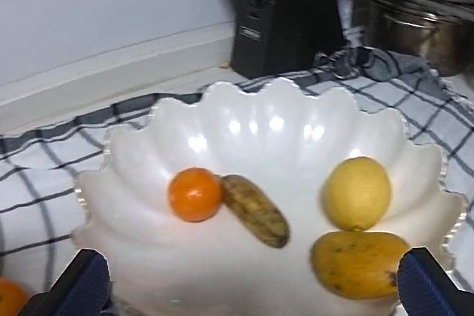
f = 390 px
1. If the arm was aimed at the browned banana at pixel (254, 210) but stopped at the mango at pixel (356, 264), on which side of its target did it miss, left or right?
Right.
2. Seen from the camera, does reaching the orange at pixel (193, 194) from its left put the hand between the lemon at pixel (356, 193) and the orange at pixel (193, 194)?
No.
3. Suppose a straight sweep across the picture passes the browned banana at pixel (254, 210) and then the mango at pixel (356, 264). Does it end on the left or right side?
Right.
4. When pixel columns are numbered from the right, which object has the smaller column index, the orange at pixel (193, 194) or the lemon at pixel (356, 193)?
The lemon.
